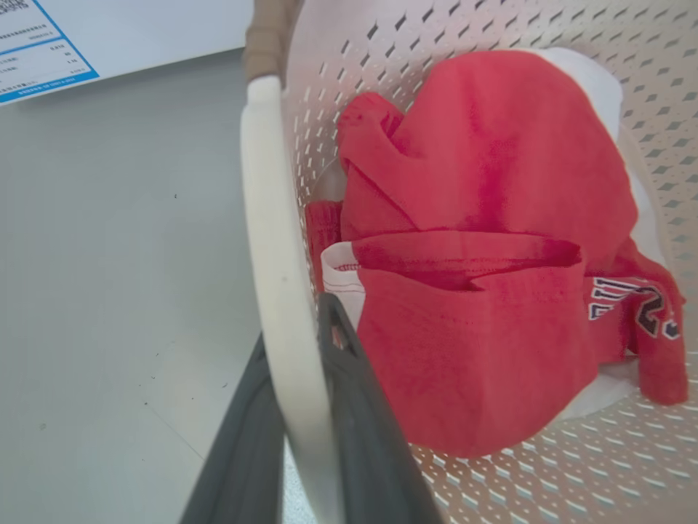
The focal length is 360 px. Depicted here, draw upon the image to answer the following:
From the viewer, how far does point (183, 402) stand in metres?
0.215

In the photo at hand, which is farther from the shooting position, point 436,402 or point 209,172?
point 209,172

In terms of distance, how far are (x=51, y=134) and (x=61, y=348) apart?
0.142 m

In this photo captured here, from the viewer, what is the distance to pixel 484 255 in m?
0.168

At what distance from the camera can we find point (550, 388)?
0.575 feet

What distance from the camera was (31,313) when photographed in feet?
0.667

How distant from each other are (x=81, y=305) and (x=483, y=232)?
0.238 m

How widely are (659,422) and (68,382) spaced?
332mm

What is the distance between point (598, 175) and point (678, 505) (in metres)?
0.144

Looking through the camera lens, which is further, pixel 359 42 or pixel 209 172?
pixel 209 172

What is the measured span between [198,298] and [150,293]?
3.1cm

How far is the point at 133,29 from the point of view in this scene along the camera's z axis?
18.7 centimetres

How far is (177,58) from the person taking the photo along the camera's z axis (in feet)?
0.721

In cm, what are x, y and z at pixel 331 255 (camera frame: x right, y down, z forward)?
(-0.8, -0.4, 16.7)

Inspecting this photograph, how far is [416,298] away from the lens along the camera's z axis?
0.154 m

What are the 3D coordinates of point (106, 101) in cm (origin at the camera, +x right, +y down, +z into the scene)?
(-16.4, -10.9, 22.0)

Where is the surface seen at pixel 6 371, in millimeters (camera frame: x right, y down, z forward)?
(-213, 69, 197)

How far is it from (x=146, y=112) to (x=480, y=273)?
22.9 cm

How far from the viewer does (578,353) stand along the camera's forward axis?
0.588 ft

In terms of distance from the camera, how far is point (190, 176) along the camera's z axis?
0.737ft
